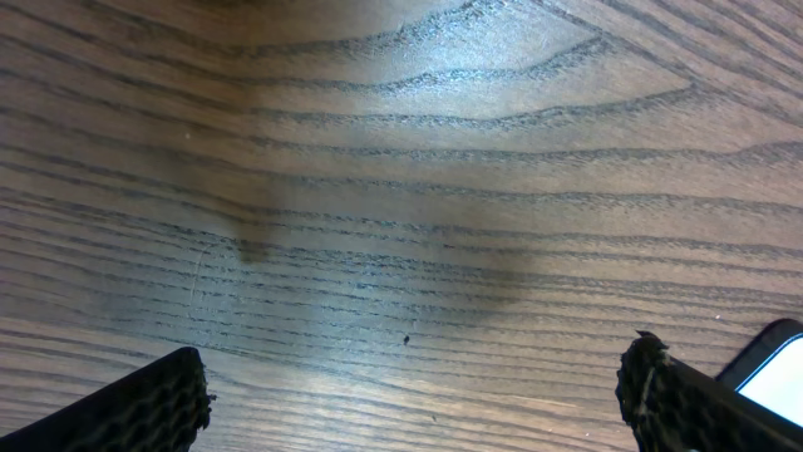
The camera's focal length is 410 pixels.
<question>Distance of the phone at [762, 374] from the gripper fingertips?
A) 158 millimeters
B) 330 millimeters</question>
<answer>A) 158 millimeters</answer>
